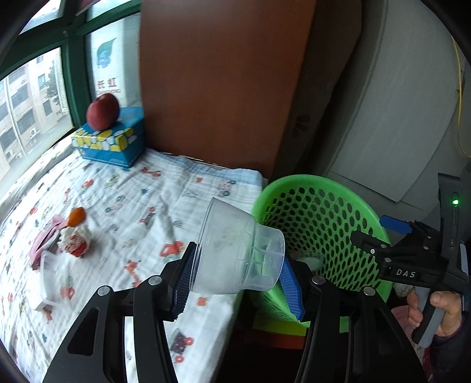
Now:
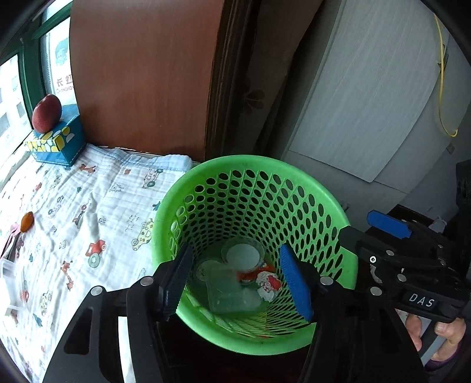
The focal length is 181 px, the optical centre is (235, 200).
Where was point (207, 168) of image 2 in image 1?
[282, 183]
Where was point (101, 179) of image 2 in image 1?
[171, 184]
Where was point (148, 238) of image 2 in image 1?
[230, 241]
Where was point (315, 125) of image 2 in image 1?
[354, 149]
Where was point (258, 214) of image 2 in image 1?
[310, 226]
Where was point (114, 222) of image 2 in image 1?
[193, 226]
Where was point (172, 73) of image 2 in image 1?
[255, 97]
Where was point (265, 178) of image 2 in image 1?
[322, 195]
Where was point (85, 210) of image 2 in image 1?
[156, 212]
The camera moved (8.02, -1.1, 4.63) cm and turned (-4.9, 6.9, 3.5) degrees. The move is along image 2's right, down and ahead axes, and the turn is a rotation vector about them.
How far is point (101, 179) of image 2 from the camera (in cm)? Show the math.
Same point in image 1: (171, 184)
Lens distortion: too large to triangulate
Depth: about 26.7 cm
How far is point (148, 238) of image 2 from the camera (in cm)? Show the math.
Same point in image 1: (230, 241)
Lens distortion: too large to triangulate
Depth: about 22.0 cm
